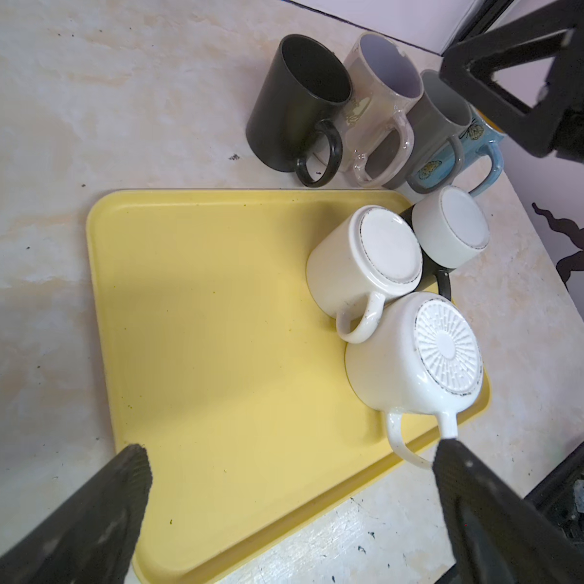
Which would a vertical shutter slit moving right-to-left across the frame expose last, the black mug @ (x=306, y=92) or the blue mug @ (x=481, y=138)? The black mug.
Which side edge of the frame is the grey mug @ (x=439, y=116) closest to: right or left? Right.
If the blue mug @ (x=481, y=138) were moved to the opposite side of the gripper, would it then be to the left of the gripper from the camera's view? Yes.
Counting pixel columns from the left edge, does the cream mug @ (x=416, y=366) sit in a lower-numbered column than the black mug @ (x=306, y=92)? No.
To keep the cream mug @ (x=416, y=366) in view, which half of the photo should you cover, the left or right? Left.
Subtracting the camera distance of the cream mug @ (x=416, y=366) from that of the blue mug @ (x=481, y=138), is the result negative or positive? Positive.
